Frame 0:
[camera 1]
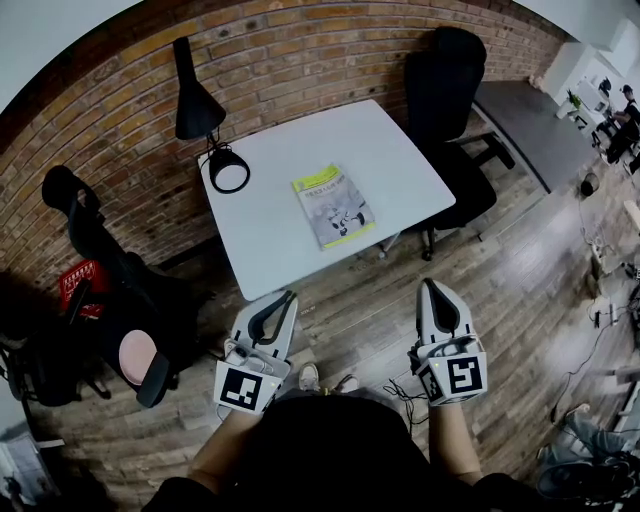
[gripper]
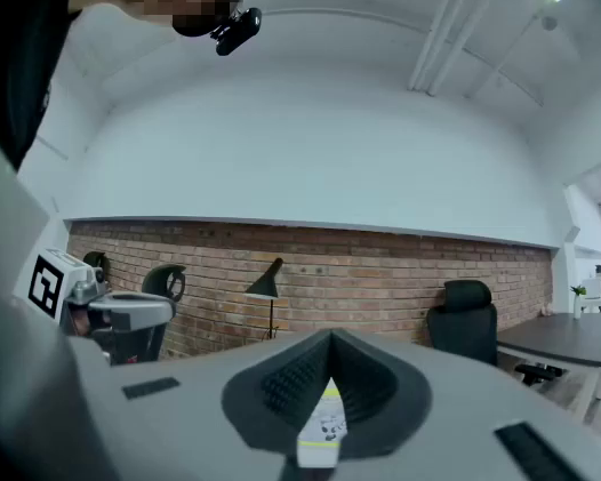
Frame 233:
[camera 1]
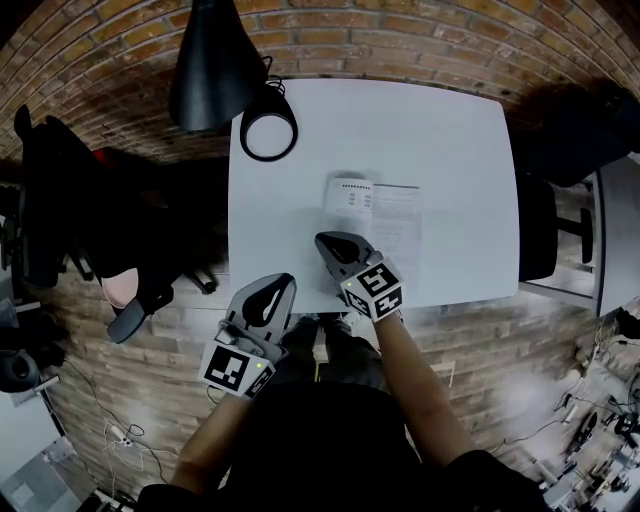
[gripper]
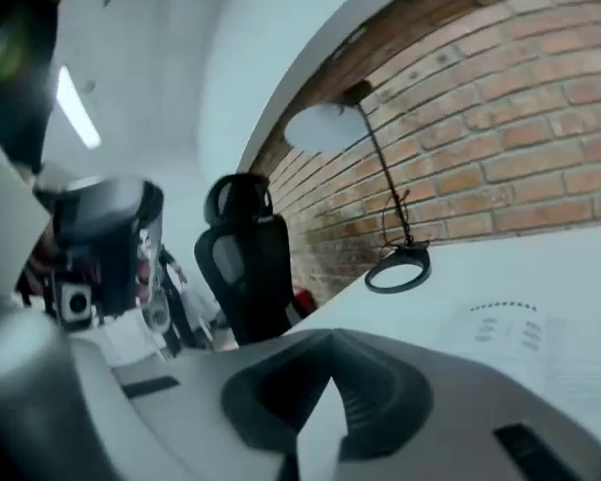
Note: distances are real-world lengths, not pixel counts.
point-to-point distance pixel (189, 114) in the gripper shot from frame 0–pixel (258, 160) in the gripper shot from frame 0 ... 84.3 centimeters
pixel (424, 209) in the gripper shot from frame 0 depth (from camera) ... 79.4 centimeters
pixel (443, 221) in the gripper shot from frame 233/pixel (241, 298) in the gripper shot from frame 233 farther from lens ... pixel (241, 298) in the gripper shot from frame 233
